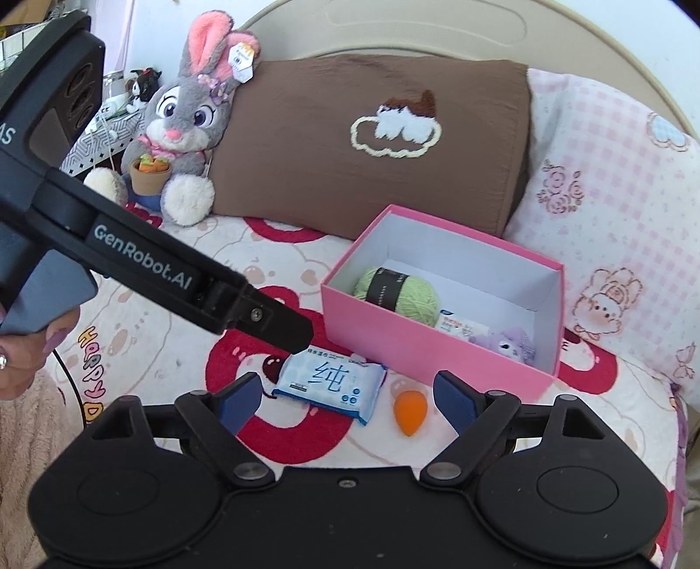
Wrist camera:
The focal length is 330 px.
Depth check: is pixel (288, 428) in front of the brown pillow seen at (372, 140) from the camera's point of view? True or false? True.
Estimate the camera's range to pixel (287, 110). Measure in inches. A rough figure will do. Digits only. 21
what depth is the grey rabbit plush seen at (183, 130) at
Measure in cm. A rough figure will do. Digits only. 54
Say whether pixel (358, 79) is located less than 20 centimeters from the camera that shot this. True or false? False.
